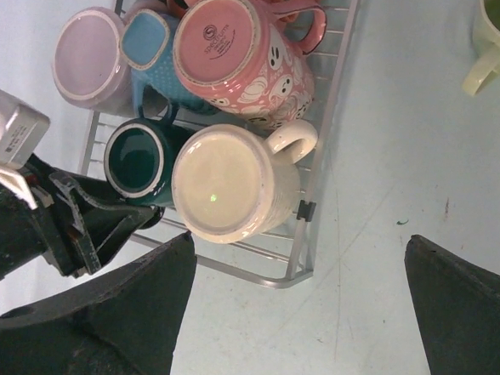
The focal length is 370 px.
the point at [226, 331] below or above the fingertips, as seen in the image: below
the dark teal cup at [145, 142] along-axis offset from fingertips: 17.4 centimetres
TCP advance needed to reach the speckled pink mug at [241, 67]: 16.3 centimetres
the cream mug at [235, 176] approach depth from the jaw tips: 12.6 centimetres
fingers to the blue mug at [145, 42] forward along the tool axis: 22.5 centimetres
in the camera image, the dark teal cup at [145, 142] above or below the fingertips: above
